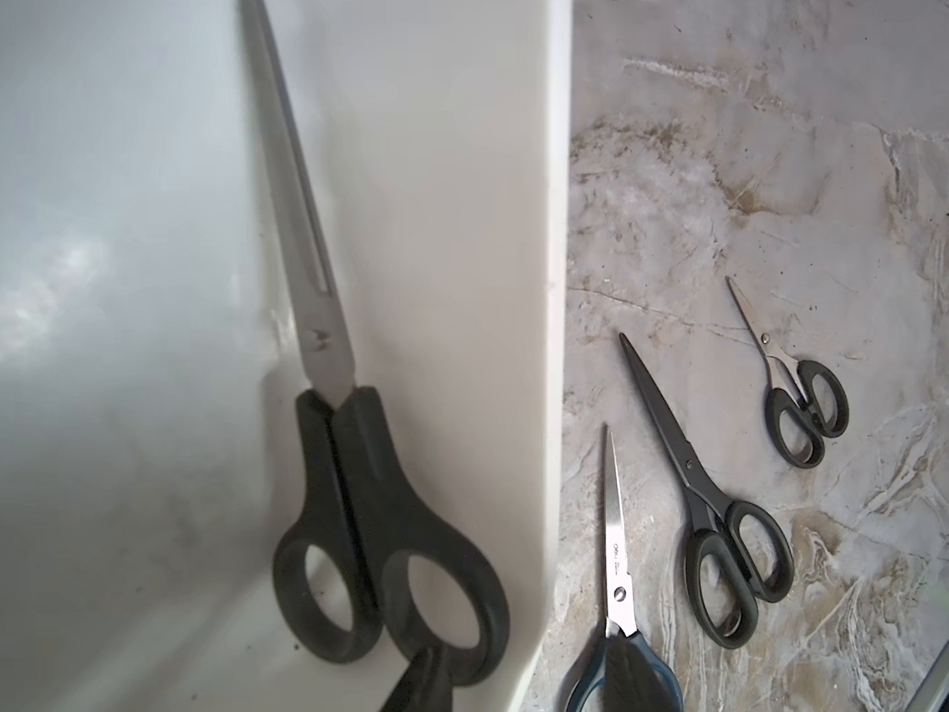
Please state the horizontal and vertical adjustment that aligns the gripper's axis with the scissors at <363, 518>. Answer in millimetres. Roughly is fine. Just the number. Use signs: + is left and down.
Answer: 39, -18
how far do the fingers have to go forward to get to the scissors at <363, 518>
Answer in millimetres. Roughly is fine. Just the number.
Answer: 20
